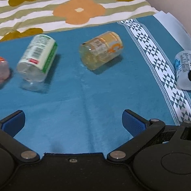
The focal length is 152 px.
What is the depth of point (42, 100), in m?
0.284
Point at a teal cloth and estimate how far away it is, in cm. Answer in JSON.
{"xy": [76, 98], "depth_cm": 28.3}
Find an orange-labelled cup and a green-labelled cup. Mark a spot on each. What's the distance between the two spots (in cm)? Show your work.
Orange-labelled cup: at (102, 50), depth: about 28.1 cm
Green-labelled cup: at (38, 60), depth: about 27.0 cm
Offset across the image: about 12.0 cm
Depth offset = 28.1 - 27.0 = 1.1 cm
Distance = sqrt(offset across the image^2 + depth offset^2) = sqrt(12.0^2 + 1.1^2) = 12.1 cm
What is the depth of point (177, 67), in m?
0.275
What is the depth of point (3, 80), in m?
0.303
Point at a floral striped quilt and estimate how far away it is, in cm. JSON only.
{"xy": [56, 3], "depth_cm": 84.9}
